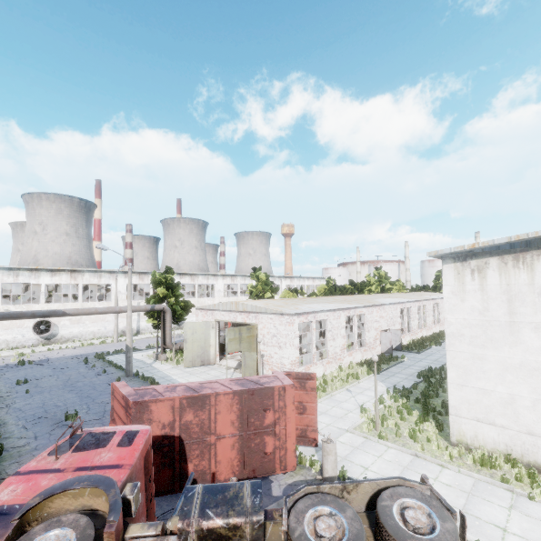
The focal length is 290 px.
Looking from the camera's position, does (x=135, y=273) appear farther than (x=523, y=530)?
Yes

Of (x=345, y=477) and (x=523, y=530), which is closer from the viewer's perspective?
(x=523, y=530)

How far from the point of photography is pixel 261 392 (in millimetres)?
10400

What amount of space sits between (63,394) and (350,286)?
52.2 m

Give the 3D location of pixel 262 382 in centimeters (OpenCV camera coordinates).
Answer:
(-31, 427, 1093)

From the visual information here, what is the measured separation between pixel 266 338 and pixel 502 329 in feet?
47.0

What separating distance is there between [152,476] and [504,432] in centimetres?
1230

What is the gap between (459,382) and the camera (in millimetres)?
11838

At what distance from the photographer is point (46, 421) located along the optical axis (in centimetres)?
1504

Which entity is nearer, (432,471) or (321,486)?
(321,486)

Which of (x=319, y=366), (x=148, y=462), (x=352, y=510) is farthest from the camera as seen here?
(x=319, y=366)

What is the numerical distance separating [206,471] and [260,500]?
5865 mm

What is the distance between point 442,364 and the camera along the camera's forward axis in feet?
81.4

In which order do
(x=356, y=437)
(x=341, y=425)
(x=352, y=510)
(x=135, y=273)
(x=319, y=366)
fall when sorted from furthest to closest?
1. (x=135, y=273)
2. (x=319, y=366)
3. (x=341, y=425)
4. (x=356, y=437)
5. (x=352, y=510)

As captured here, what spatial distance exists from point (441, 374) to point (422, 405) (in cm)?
749

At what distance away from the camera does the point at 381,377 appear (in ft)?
70.1

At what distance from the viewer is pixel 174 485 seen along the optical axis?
9.45 meters

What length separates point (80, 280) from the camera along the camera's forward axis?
133 feet

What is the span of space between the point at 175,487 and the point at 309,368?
13066 millimetres

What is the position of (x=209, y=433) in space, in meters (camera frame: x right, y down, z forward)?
(-2.07, 5.58, 9.85)

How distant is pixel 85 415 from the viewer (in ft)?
51.6

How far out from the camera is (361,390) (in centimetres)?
1876

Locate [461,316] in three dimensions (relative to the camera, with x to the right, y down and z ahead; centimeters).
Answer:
(789, 196, 1190)
